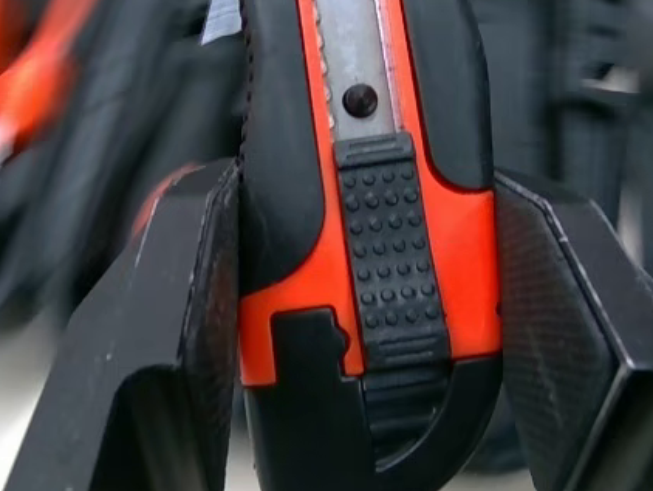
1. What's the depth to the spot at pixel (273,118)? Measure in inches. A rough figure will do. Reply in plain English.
In camera coordinates, the spot at pixel (273,118) has a depth of 3 inches.
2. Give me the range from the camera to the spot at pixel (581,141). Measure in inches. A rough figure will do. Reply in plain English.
The estimated depth of the spot at pixel (581,141) from the camera is 7 inches.
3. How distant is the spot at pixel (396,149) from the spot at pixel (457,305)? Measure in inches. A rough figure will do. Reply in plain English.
The actual distance between the spot at pixel (457,305) and the spot at pixel (396,149) is close to 1 inch.
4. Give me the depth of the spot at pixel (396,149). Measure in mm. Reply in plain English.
In camera coordinates, the spot at pixel (396,149) has a depth of 87 millimetres.
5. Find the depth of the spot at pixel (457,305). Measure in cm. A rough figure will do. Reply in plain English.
The camera is separated from the spot at pixel (457,305) by 9 centimetres.
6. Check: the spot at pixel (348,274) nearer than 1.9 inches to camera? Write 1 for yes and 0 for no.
0
